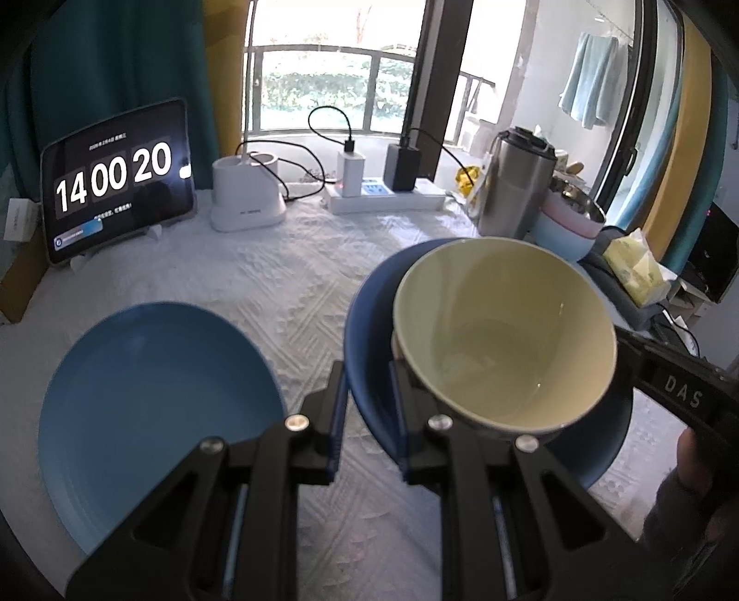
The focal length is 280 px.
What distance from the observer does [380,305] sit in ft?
0.47

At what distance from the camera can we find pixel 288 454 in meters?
0.07

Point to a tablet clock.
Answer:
(116,180)

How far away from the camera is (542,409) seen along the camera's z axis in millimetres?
124

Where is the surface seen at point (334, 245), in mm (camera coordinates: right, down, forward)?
(-38, -60, 320)

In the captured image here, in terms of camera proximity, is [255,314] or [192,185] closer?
[255,314]

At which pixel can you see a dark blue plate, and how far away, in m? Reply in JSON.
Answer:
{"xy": [370, 324], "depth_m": 0.133}

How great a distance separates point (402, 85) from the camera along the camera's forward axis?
1565 millimetres

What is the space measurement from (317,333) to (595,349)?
19.8cm

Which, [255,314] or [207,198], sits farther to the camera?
[207,198]

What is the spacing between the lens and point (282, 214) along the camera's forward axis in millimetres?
343

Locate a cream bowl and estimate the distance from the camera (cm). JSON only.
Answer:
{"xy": [504, 333], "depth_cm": 16.8}

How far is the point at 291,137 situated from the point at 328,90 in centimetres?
40.9

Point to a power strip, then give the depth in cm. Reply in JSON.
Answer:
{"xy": [384, 199], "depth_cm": 38.3}

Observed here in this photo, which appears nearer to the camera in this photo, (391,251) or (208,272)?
(208,272)

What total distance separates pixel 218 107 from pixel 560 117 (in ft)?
8.78

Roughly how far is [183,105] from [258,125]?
1.57 m

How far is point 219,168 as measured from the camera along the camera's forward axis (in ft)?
0.98

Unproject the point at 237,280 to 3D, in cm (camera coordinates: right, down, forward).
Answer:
(-12.7, -1.7, 25.6)

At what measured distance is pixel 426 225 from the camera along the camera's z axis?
0.38 metres

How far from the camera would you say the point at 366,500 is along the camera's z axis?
13.9cm
